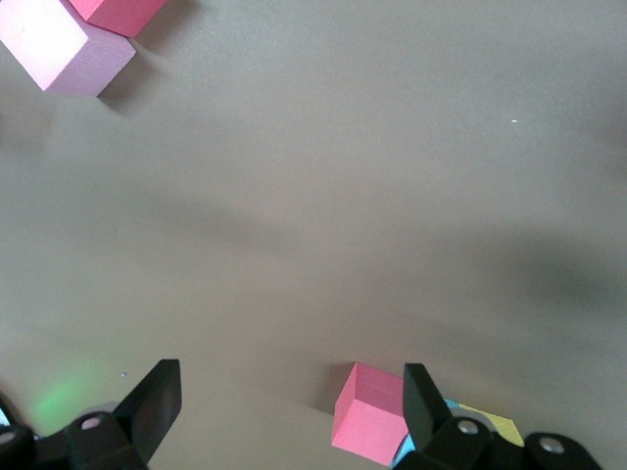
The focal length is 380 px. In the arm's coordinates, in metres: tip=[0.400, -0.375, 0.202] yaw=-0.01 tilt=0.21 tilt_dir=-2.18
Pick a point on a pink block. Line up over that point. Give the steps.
Pink block: at (72, 58)
Going straight down, the gripper lands at: (331, 246)
Offset right in the image ~ -0.191 m
Offset up in the image ~ 0.165 m
Image right, in the arm's axes = (cos(yaw), sin(yaw)) = (cos(-0.01), sin(-0.01)) = (1.000, -0.010)
Image up, in the arm's axes = (-sin(yaw), cos(yaw)) = (0.010, 1.000)
Move = offset right * image right + offset up * image up = -0.191 * (1.000, -0.010) + 0.165 * (0.010, 1.000) = (-0.189, 0.167) m
Goal = tip + move = (0.400, -0.375) + (-0.189, 0.167) = (0.211, -0.208) m
Length of the move = sqrt((-0.189)**2 + 0.167**2) = 0.252 m
Lined up to begin with (within 0.02 m)? 0.252 >= 0.02, so no
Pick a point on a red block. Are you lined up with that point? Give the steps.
Red block: at (122, 17)
Going straight down, the gripper lands at: (331, 246)
Offset right in the image ~ -0.162 m
Offset up in the image ~ 0.199 m
Image right, in the arm's axes = (cos(yaw), sin(yaw)) = (cos(-0.01), sin(-0.01)) = (1.000, -0.010)
Image up, in the arm's axes = (-sin(yaw), cos(yaw)) = (0.010, 1.000)
Move = offset right * image right + offset up * image up = -0.162 * (1.000, -0.010) + 0.199 * (0.010, 1.000) = (-0.160, 0.201) m
Goal = tip + move = (0.400, -0.375) + (-0.160, 0.201) = (0.240, -0.174) m
Length of the move = sqrt((-0.160)**2 + 0.201**2) = 0.257 m
Lined up (within 0.02 m)? 0.257 >= 0.02, so no
